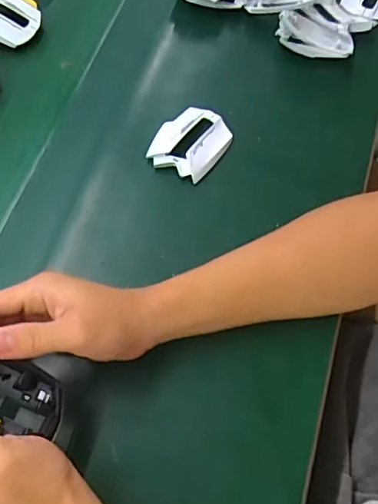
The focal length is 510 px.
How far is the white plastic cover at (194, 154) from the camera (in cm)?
49.8
